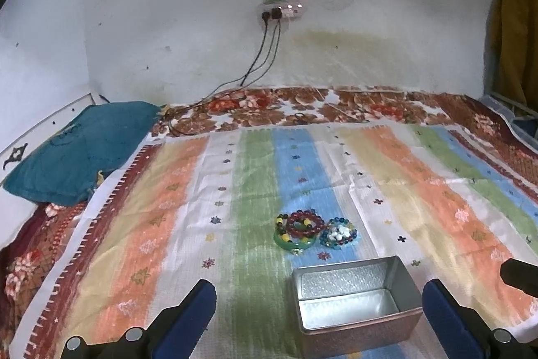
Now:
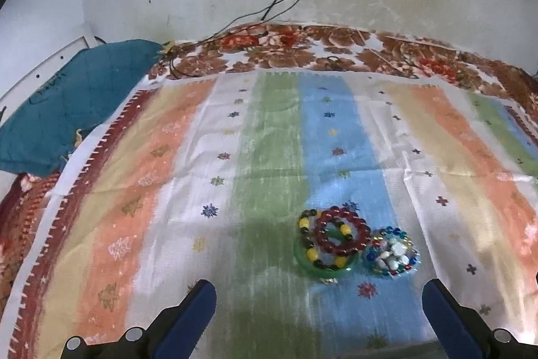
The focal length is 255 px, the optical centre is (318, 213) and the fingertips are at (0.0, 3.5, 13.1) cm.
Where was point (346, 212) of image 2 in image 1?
[307, 213]
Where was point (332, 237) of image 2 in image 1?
[298, 227]
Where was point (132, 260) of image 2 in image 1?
[161, 251]
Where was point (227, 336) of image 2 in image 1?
[230, 284]
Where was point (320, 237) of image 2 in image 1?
[290, 227]
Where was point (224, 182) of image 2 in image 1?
[223, 204]
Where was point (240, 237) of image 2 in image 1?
[238, 232]
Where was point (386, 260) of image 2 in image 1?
[335, 236]
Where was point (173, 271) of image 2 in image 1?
[191, 255]
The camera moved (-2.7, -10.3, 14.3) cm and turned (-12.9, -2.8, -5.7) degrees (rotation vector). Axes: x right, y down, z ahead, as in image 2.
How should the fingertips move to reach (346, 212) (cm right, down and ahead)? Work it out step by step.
Same point in image 1: (307, 213)
Lens distortion: small
Without the rotation = (307, 213) rotated by (12.9, 2.8, 5.7) degrees = (322, 154)
Shift in y = 154 - 212 = -58 px
Pixels from centre = 154 - 213 = -59 px
Depth = (focal length × move down - pixels from centre × move ahead) / shift = (255 × (-10.3) - (-59) × 14.3) / (-58) = (-2626.5 - (-843.7)) / (-58) = -1782.8 / (-58) = 30.7 cm
Right of the camera = (x - centre x) × depth / focal length = (346 - 318) × 30.7 / 255 = 3.4 cm
Down from the camera = (y - centre y) × depth / focal length = (212 - 213) × 30.7 / 255 = -0.1 cm
From the fingertips = (right, down, depth) - fingertips = (3.4, -0.1, 30.7) - (0.0, 3.5, 13.1) = (3.4, -3.6, 17.6) cm
Between the fingers? no
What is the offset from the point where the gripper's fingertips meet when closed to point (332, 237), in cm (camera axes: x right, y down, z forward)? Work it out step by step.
Same point in image 1: (298, 227)
Lens distortion: small
Without the rotation = (298, 227) rotated by (12.9, 2.8, 5.7) degrees = (312, 168)
Shift in y = 168 - 237 = -69 px
Pixels from centre = 168 - 213 = -45 px
Depth = (focal length × move down - pixels from centre × move ahead) / shift = (255 × (-10.3) - (-45) × 14.3) / (-69) = (-2626.5 - (-643.5)) / (-69) = -1983 / (-69) = 28.7 cm
Right of the camera = (x - centre x) × depth / focal length = (332 - 318) × 28.7 / 255 = 1.6 cm
Down from the camera = (y - centre y) × depth / focal length = (237 - 213) × 28.7 / 255 = 2.7 cm
From the fingertips = (right, down, depth) - fingertips = (1.6, 2.7, 28.7) - (0.0, 3.5, 13.1) = (1.6, -0.8, 15.6) cm
Between the fingers? no
